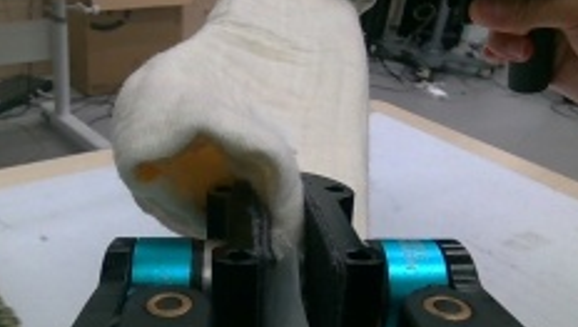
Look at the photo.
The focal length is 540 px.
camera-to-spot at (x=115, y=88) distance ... 251 cm
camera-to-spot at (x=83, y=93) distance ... 245 cm
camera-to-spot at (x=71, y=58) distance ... 242 cm
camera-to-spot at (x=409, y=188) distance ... 58 cm
